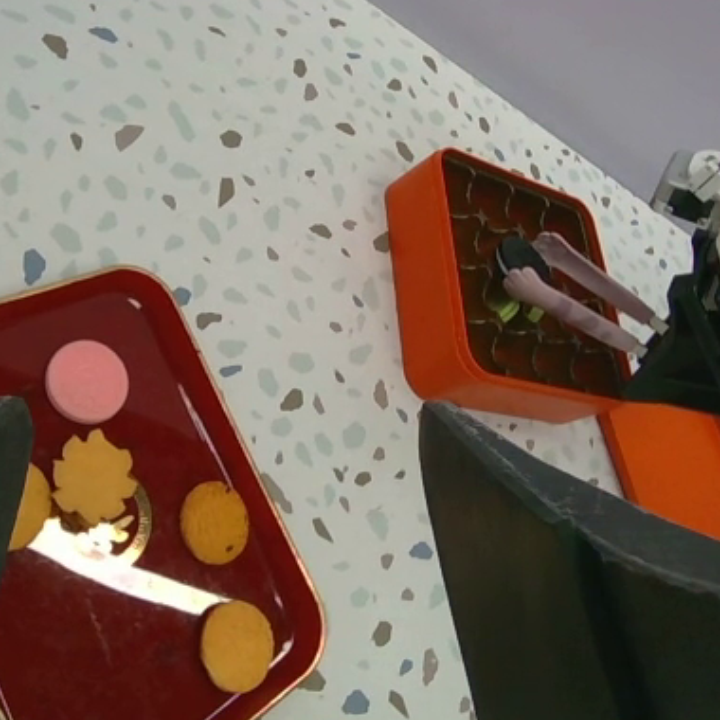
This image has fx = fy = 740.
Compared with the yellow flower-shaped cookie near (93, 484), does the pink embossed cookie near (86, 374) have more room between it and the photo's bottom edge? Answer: yes
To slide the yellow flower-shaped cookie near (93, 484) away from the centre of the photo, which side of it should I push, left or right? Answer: right
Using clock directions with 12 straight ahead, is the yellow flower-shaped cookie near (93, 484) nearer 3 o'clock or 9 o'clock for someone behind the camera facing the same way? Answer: 9 o'clock
